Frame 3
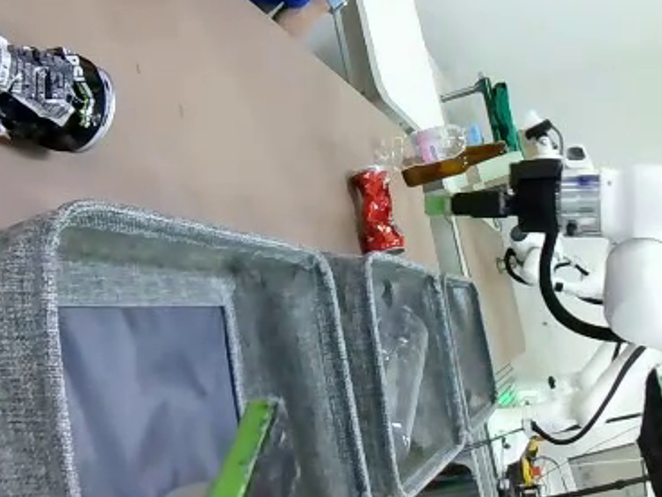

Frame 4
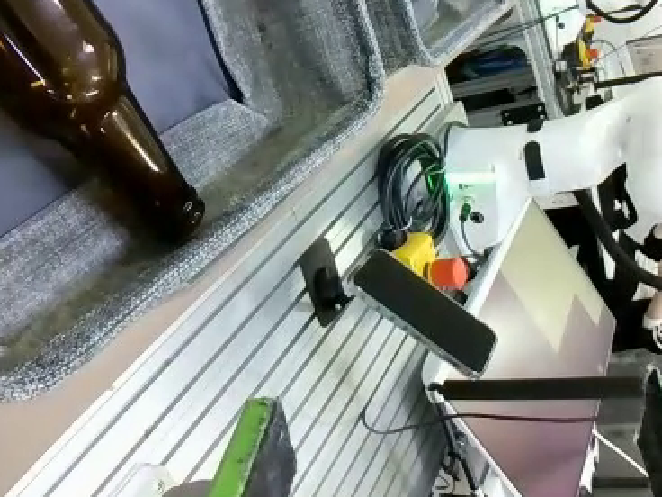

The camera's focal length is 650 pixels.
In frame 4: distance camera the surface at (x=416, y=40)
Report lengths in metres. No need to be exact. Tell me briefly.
Depth: 0.40 m.
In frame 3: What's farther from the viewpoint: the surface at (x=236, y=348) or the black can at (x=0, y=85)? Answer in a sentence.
It would be the surface at (x=236, y=348).
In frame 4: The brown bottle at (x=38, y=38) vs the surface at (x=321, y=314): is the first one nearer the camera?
yes
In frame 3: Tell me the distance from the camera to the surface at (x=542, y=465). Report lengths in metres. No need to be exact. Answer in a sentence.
That's 2.48 m.
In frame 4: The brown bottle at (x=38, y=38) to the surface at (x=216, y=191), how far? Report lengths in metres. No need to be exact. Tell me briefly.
Close to 0.14 m.
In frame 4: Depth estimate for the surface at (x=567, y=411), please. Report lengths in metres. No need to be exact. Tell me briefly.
Depth: 0.99 m.
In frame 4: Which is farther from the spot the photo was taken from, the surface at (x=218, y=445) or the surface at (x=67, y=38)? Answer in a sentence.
My answer is the surface at (x=218, y=445).
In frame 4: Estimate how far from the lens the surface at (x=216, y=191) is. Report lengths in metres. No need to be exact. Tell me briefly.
Approximately 0.33 m.
